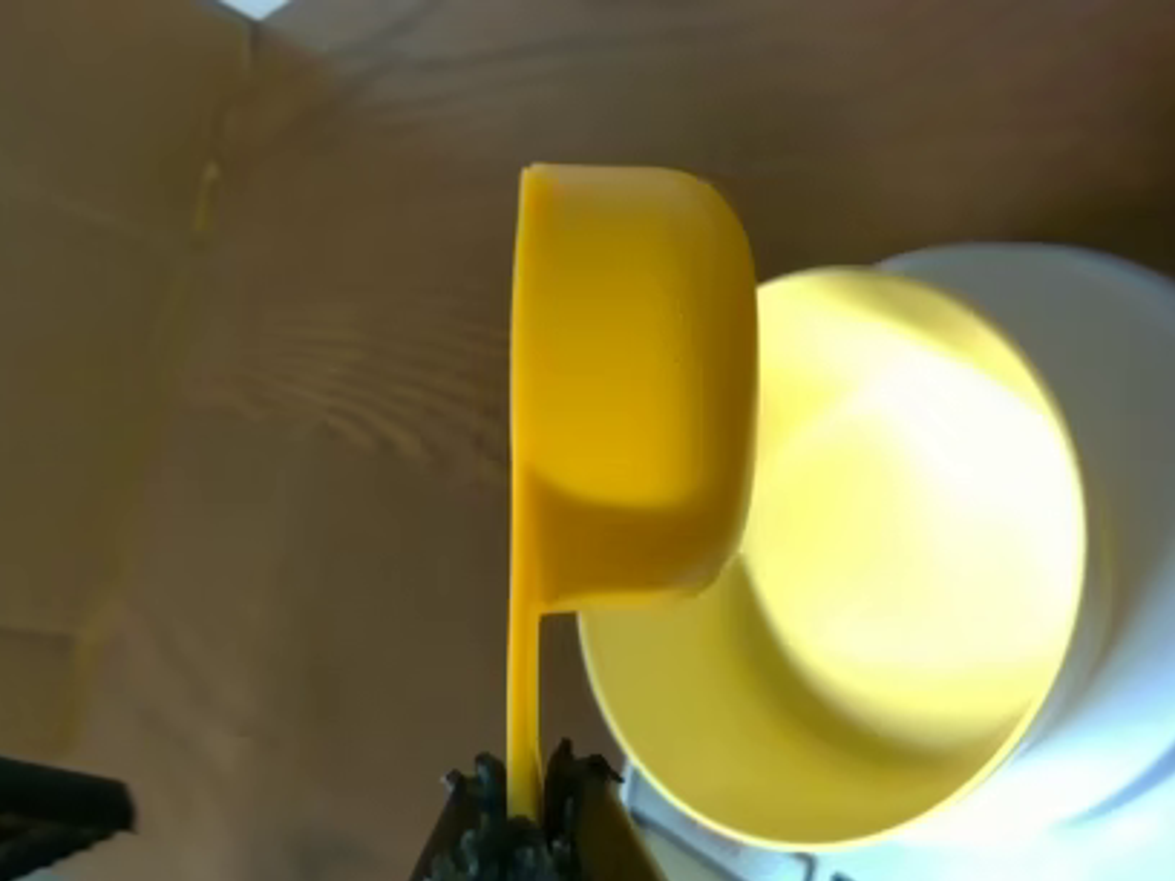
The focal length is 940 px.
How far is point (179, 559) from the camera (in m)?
0.737
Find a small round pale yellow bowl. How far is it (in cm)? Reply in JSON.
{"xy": [822, 692], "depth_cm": 22.2}
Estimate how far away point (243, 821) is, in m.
0.561
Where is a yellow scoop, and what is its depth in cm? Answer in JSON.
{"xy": [632, 269], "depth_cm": 10.3}
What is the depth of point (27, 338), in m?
0.809
